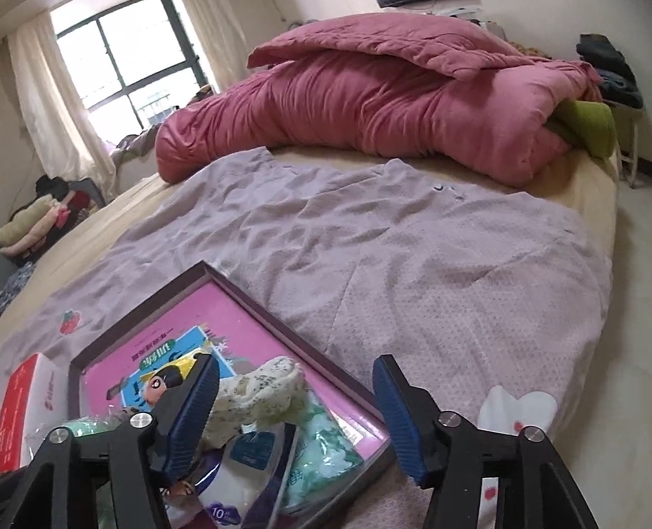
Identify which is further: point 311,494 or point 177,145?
point 177,145

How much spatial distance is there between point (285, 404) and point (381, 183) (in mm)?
310

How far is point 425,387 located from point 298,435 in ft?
0.29

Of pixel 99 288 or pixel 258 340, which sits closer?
pixel 258 340

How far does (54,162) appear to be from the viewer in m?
1.68

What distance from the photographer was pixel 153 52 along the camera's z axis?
2.48 metres

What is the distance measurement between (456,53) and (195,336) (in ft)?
1.54

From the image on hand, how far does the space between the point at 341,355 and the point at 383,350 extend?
32mm

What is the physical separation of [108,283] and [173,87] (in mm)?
3516

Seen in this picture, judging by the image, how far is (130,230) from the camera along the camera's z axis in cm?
60.0

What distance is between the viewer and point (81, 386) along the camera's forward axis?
0.24 metres

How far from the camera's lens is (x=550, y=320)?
184 millimetres

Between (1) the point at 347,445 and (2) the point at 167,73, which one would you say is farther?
(2) the point at 167,73

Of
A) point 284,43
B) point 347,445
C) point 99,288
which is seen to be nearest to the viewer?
point 347,445

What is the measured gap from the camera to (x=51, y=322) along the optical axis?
0.42 meters

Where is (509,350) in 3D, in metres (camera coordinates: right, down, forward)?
(0.131, 0.058, 0.178)

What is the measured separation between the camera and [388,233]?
12.32 inches

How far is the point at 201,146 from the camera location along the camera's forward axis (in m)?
0.90

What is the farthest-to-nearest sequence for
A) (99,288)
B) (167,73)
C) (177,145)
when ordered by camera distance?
(167,73) → (177,145) → (99,288)

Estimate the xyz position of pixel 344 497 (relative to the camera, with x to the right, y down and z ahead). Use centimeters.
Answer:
(1.2, 11.6, 11.9)

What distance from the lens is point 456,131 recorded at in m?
0.35

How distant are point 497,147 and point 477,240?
0.14 meters

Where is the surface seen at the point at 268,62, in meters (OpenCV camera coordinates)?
(-0.152, -0.592, 0.730)
